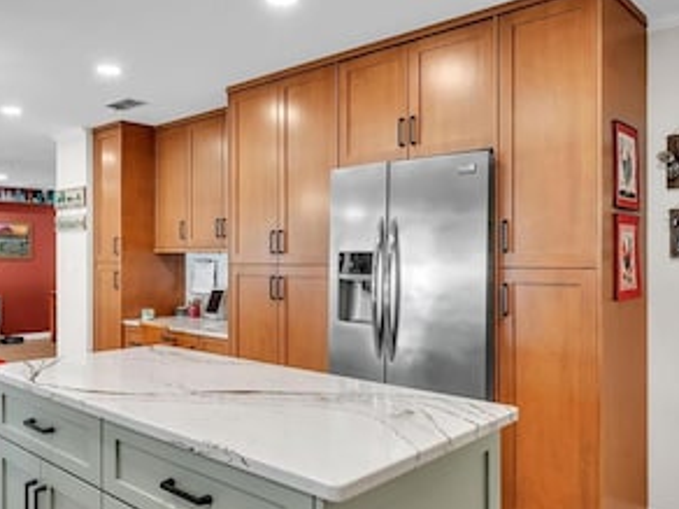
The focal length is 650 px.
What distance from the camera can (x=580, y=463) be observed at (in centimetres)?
281

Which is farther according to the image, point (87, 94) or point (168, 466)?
point (87, 94)

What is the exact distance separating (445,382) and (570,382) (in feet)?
1.77

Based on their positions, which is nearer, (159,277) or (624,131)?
(624,131)

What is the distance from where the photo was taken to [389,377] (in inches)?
127

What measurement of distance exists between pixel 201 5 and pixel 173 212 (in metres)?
2.62

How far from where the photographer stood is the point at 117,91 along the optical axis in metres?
4.36

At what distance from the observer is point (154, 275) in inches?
218

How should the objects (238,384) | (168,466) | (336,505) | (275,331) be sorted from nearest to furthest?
1. (336,505)
2. (168,466)
3. (238,384)
4. (275,331)

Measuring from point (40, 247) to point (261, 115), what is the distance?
7520mm

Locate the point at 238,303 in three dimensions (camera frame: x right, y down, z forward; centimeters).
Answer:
(-68, 32, 422)

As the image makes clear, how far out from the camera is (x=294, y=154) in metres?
3.88

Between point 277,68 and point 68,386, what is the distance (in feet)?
8.50

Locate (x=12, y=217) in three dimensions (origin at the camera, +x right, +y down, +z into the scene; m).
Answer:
(-5.23, -0.59, 9.91)

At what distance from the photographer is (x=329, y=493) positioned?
111cm

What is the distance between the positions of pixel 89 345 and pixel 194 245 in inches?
58.2

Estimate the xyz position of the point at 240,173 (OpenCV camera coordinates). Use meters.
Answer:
(-0.66, -0.53, 4.21)

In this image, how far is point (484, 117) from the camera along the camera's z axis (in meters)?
3.08

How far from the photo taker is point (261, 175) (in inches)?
161

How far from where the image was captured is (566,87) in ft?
9.38

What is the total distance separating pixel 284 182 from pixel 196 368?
1.91m

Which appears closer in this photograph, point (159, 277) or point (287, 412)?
point (287, 412)

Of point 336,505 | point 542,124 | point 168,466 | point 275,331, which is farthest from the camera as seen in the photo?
point 275,331
